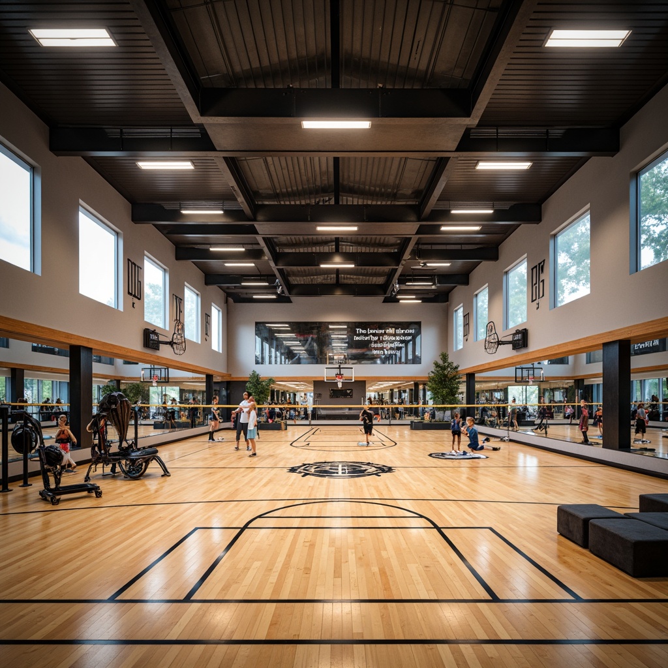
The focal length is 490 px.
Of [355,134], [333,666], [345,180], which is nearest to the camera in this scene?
[333,666]

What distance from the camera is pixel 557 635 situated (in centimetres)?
368

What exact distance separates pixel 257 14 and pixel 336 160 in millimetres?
5200

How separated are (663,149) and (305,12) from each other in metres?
7.39

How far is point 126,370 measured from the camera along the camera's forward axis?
1206 inches

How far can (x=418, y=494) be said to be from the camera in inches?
342

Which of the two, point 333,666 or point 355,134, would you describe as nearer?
point 333,666

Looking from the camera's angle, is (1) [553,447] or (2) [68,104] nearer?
(2) [68,104]

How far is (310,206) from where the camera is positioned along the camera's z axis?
48.2 feet

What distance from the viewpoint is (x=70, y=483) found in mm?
10047

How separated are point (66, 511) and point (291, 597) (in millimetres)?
5075

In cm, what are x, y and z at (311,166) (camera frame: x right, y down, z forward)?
(-60, -443, 1302)

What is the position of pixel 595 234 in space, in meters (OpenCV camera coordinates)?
(6.54, -2.49, 12.32)

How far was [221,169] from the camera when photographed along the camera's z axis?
37.6 ft

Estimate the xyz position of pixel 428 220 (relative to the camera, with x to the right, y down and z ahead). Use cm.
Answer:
(284, -341, 1472)

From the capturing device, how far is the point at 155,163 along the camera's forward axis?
437 inches

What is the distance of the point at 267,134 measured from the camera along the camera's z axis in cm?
932

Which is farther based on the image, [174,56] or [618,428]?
[618,428]

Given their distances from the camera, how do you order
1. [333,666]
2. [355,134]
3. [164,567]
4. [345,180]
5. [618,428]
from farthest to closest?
[345,180]
[618,428]
[355,134]
[164,567]
[333,666]

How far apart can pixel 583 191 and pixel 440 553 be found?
11.0 metres

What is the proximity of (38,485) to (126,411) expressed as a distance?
213 cm

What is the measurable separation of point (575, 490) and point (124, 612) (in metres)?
8.00

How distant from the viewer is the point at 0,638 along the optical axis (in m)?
3.69
